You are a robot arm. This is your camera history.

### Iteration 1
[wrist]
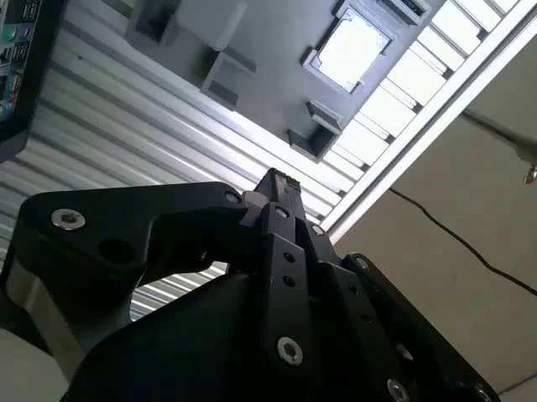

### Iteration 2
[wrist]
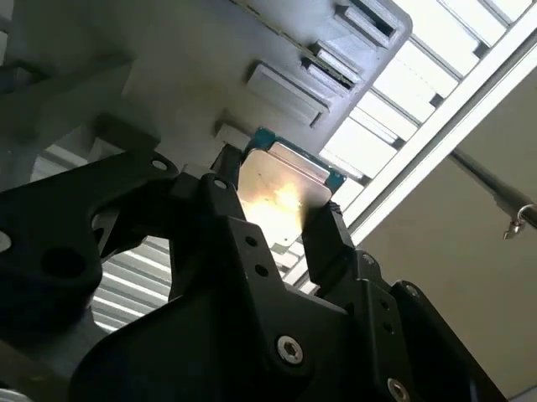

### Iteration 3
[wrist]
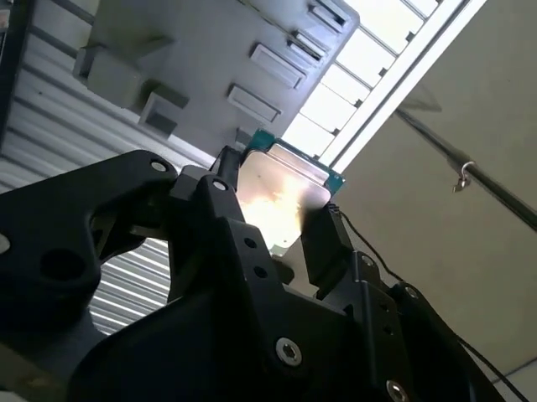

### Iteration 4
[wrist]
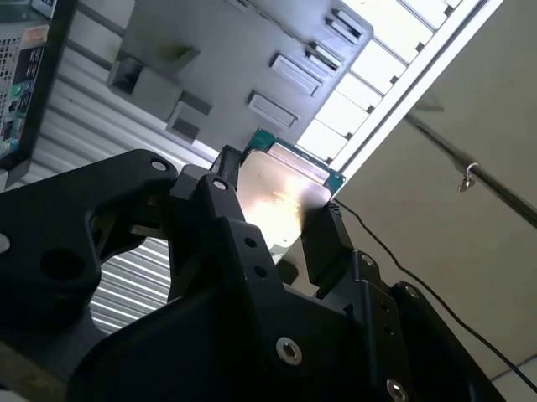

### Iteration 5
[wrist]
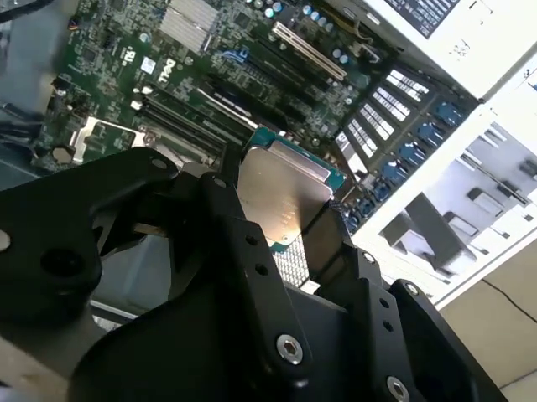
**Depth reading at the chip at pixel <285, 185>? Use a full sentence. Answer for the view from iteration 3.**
From where the picture was taken, the chip at pixel <285, 185> is about 141 millimeters away.

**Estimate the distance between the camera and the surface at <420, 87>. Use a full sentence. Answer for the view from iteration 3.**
Relative to the camera, the surface at <420, 87> sits at a depth of 1176 millimeters.

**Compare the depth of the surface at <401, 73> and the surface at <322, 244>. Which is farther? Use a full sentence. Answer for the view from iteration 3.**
Of the two, the surface at <401, 73> and the surface at <322, 244>, the farther is the surface at <401, 73>.

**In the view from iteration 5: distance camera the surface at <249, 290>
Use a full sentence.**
The surface at <249, 290> is at a depth of 70 millimeters.

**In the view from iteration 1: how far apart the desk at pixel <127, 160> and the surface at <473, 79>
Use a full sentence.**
From the desk at pixel <127, 160> to the surface at <473, 79> it is 361 millimeters.

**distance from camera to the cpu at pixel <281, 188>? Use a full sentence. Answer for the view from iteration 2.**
The cpu at pixel <281, 188> is at a depth of 144 millimeters.

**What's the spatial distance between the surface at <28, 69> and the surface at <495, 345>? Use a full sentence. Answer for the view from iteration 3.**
A string stretched from the surface at <28, 69> to the surface at <495, 345> would measure 2589 millimeters.

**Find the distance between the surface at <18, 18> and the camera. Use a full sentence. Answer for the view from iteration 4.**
Looking through the camera, the surface at <18, 18> is about 279 millimeters away.

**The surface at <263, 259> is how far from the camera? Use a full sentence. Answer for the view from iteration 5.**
The image puts the surface at <263, 259> at a depth of 82 millimeters.

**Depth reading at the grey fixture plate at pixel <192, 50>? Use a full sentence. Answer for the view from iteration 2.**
The estimated depth of the grey fixture plate at pixel <192, 50> from the camera is 217 millimeters.

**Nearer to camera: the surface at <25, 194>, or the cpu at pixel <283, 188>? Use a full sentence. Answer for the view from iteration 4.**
For the surface at <25, 194> versus the cpu at pixel <283, 188>, closer to the camera is the surface at <25, 194>.

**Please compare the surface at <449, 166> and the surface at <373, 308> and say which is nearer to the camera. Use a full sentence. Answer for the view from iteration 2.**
Out of the surface at <449, 166> and the surface at <373, 308>, closest to the camera is the surface at <373, 308>.

